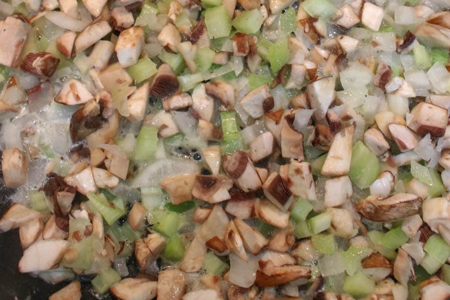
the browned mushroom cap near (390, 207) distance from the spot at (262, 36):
100 mm
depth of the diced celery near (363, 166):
348 mm
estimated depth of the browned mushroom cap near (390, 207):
333 mm
